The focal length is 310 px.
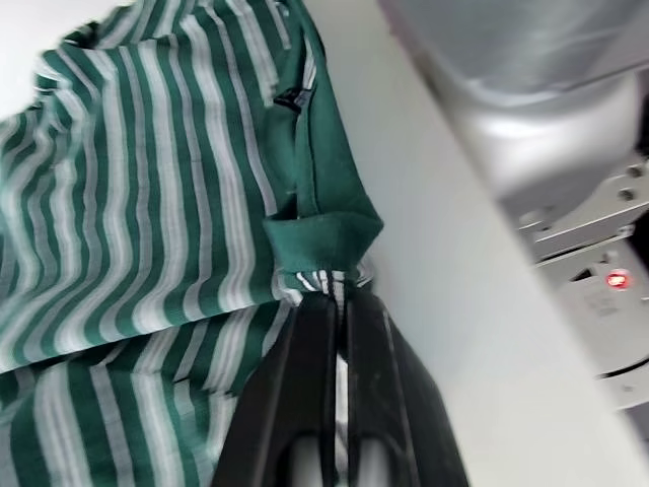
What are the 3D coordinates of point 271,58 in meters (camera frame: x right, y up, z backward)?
(-0.034, 0.115, -0.172)

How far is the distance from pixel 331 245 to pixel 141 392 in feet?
0.33

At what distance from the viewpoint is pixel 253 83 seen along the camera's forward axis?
17.0 centimetres

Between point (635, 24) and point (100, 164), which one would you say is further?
point (100, 164)

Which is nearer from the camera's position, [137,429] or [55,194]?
[137,429]

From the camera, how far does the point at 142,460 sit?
0.386 ft

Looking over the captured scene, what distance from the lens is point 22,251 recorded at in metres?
0.17

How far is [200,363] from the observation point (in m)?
0.12

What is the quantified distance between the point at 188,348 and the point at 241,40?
17.4cm

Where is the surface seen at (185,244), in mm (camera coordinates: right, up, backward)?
(-72, 10, -151)

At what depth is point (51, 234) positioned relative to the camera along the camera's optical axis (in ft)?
0.57

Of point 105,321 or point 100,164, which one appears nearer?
point 105,321

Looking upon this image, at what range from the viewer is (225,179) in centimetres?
15.4

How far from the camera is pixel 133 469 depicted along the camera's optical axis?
117mm

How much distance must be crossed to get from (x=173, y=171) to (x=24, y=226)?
0.325 feet

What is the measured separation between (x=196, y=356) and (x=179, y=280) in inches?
1.48

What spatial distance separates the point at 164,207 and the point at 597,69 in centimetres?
19.7

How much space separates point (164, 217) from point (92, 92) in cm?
11.7

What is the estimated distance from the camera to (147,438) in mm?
119

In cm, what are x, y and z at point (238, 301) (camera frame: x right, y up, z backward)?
(-3.8, -1.5, -12.4)

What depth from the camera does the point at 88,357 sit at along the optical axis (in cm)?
13.2
